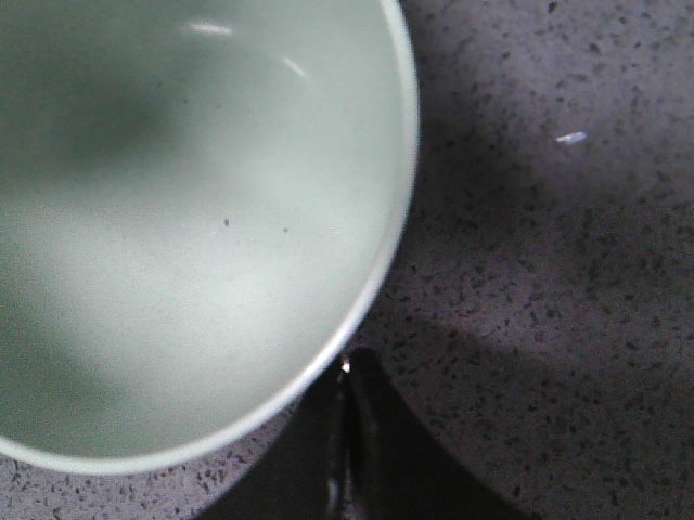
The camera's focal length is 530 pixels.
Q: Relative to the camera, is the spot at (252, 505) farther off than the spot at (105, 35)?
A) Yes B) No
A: B) No
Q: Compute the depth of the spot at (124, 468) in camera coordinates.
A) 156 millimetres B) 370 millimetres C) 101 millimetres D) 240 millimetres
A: C) 101 millimetres
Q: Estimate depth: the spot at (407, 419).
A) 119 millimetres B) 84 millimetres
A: B) 84 millimetres
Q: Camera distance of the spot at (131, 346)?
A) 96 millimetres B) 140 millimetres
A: B) 140 millimetres
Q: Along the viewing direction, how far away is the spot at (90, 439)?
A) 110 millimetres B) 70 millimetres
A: A) 110 millimetres
